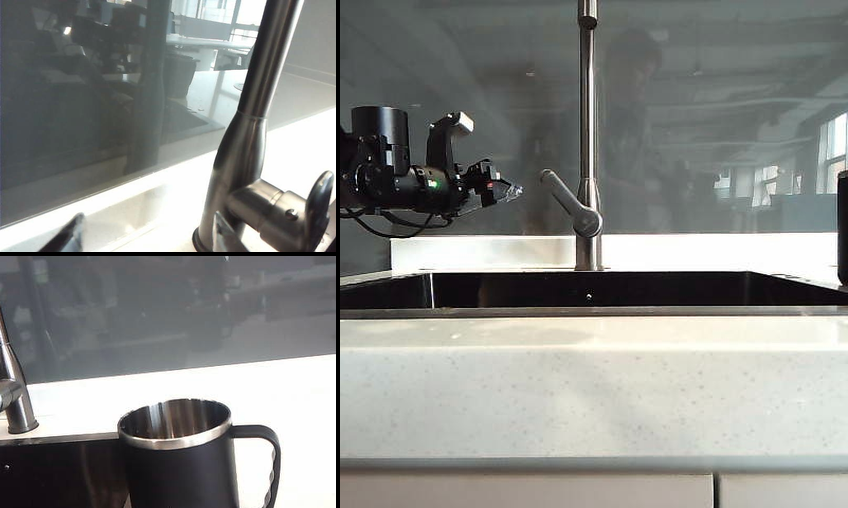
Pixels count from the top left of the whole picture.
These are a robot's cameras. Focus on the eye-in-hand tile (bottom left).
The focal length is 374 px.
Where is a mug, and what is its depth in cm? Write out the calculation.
Position in the image: (186, 485)
Edge pixels: (130, 497), (280, 469)
Apparent size = sqrt((280 - 130)^2 + (497 - 469)^2) = 153 px
Actual size: about 10.8 cm
Distance = focal length * actual size / apparent size = 374 * 10.8 / 153 = 26.4 cm
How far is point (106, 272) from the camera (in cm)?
59.4
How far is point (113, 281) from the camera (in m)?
0.597
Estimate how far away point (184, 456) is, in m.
0.239
